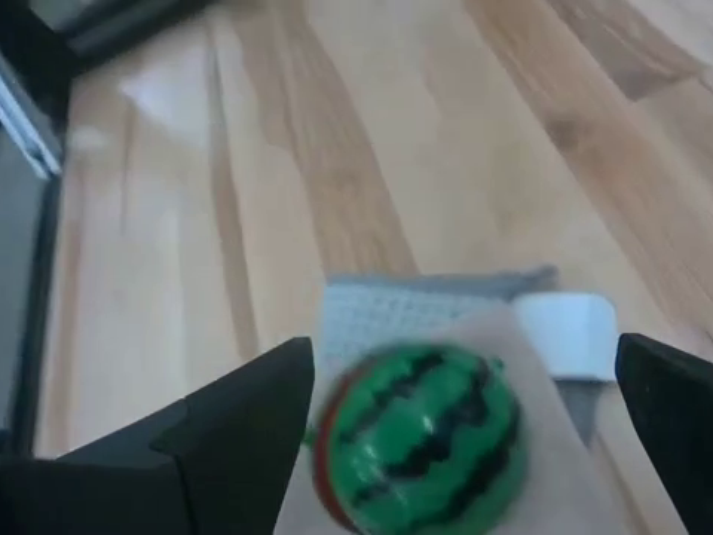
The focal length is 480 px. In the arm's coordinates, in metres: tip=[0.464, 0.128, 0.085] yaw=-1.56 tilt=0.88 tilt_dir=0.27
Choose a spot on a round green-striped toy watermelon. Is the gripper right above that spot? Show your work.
Round green-striped toy watermelon: at (416, 436)
Spot straight below the gripper: (489, 385)
Gap right in the image ≈ -0.017 m
Gap up in the image ≈ -0.014 m
Image right, in the arm's axes = (cos(yaw), sin(yaw)) = (cos(-1.56), sin(-1.56)) = (0.011, -1.000)
Image up, in the arm's axes = (-sin(yaw), cos(yaw)) = (1.000, 0.011)
Move = gap right * image right + gap up * image up = -0.017 * (0.011, -1.000) + (-0.014) * (1.000, 0.011) = (-0.014, 0.017) m
Target = tip + move = (0.464, 0.128) + (-0.014, 0.017) = (0.450, 0.145) m
Distance to move = sqrt((-0.014)^2 + 0.017^2) = 0.022 m
Lined up (within 0.02 m)? 0.022 >= 0.02, so no
